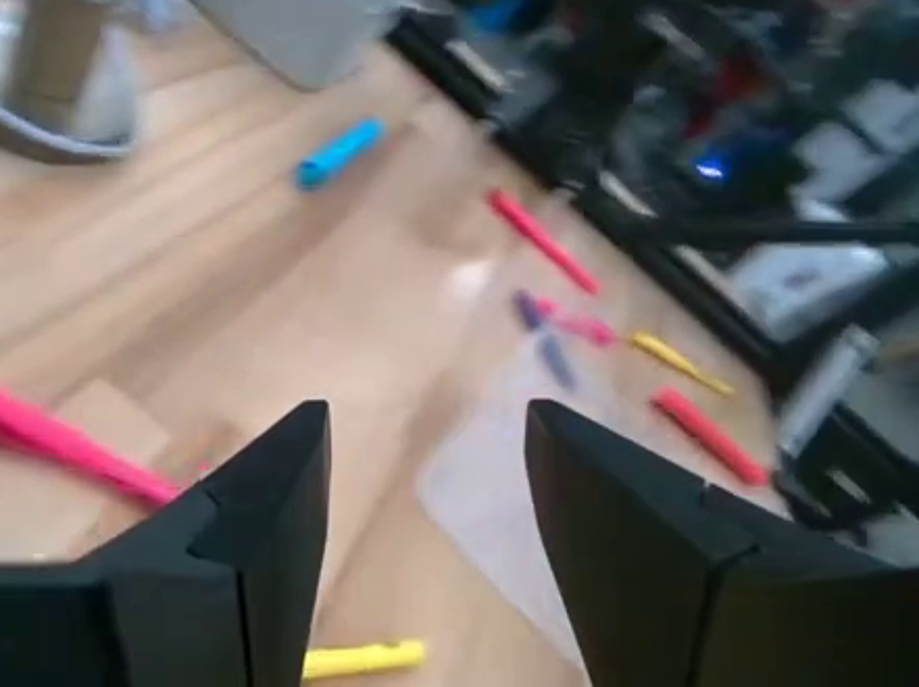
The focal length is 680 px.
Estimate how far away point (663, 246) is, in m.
0.738
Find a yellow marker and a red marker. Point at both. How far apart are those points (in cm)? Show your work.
Yellow marker: at (405, 652), depth ≈ 27.5 cm
Red marker: at (503, 205), depth ≈ 60.5 cm
Difference in the image plane ≈ 26.1 cm
Depth difference = 60.5 - 27.5 = 33.0 cm
Distance = √(difference in the image plane² + depth difference²) = √(26.1² + 33.0²) = 42.1 cm
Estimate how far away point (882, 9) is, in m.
3.423
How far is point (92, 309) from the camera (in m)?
0.303
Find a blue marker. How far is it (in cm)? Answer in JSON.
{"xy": [328, 163], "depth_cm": 46.0}
